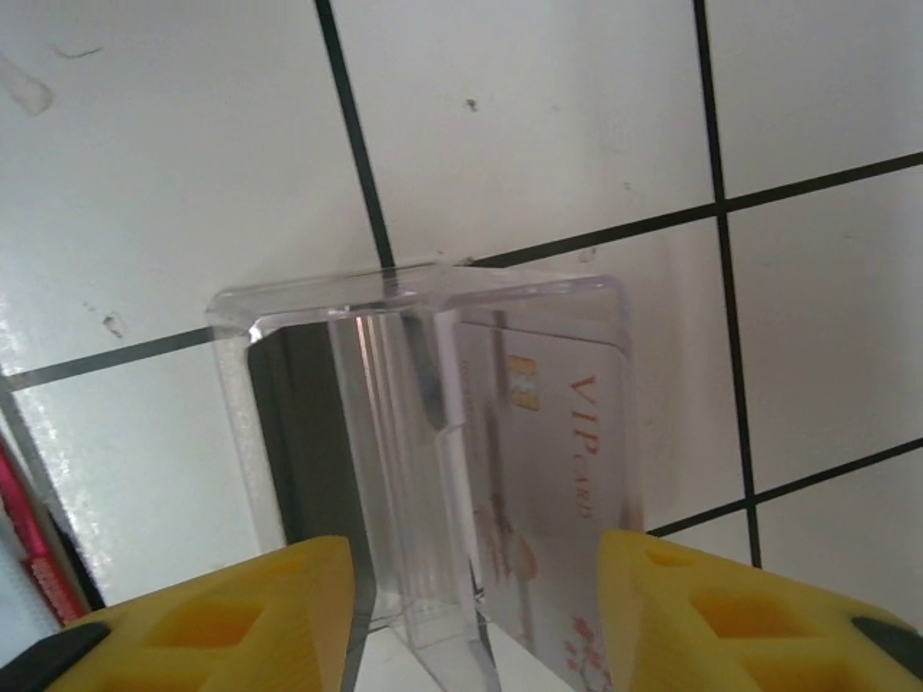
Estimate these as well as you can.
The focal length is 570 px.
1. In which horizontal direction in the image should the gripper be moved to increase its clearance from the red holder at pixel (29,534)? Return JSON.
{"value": "right"}
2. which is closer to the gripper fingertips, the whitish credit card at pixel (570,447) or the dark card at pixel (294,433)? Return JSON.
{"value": "whitish credit card"}
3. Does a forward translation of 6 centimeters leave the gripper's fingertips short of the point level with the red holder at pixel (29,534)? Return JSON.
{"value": false}
